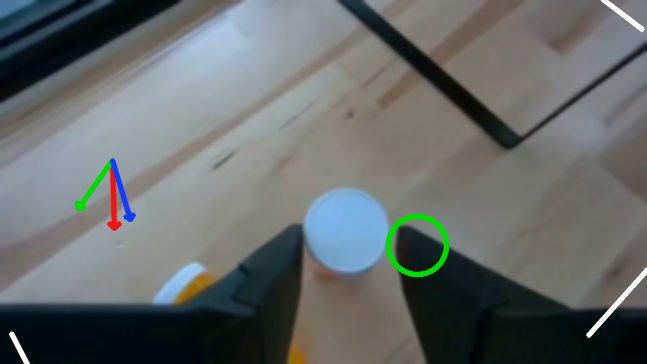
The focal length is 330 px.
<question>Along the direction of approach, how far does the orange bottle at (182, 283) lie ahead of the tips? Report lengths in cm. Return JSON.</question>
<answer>{"answer_cm": 1.4}</answer>
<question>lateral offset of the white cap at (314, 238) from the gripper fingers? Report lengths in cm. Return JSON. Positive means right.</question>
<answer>{"right_cm": -1.3}</answer>
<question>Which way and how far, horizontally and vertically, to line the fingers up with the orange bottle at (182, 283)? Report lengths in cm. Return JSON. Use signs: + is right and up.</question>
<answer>{"right_cm": -6.9, "up_cm": -2.8}</answer>
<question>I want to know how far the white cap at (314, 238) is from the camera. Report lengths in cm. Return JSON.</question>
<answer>{"answer_cm": 9.6}</answer>
